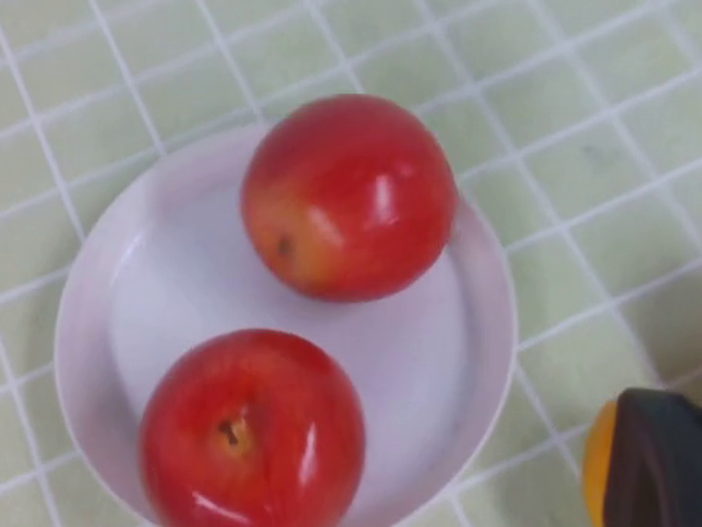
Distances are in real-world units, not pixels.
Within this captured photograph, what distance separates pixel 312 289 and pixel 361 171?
48 millimetres

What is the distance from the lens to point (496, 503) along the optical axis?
358 millimetres

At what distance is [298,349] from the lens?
12.44 inches

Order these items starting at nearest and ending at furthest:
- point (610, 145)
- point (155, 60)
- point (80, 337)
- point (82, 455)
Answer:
point (82, 455), point (80, 337), point (610, 145), point (155, 60)

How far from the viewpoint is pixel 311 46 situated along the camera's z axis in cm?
44.6

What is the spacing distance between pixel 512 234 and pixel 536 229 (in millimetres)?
11

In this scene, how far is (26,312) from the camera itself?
0.403 meters

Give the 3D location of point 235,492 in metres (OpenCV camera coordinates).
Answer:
(-0.037, 0.073, 0.297)

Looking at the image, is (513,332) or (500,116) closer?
(513,332)

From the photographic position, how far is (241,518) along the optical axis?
11.78 inches

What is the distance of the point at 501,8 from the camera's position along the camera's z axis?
0.446 meters

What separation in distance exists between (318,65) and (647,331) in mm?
192

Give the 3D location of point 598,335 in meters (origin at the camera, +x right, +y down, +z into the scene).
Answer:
(0.101, 0.030, 0.382)

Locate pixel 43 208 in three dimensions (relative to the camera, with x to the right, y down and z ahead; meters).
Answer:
(-0.140, -0.025, 0.423)

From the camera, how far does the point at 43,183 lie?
0.428 metres

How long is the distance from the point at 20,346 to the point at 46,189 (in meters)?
0.076

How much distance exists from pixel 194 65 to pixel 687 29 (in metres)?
0.231

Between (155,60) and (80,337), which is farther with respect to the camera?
(155,60)

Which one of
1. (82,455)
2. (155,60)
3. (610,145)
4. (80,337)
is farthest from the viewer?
(155,60)

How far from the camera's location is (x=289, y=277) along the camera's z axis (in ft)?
1.104

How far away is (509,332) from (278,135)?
11.9 cm

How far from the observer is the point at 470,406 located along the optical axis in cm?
36.5
